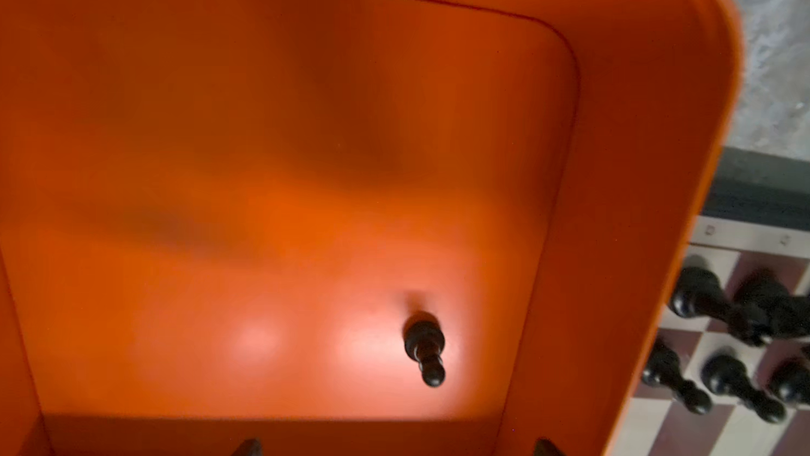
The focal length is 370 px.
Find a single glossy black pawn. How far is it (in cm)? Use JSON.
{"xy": [425, 348], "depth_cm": 13.4}
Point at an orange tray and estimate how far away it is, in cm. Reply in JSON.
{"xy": [718, 50], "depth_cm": 6.9}
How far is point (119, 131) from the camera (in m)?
0.111
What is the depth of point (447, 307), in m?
0.142
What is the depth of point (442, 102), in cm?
11.8
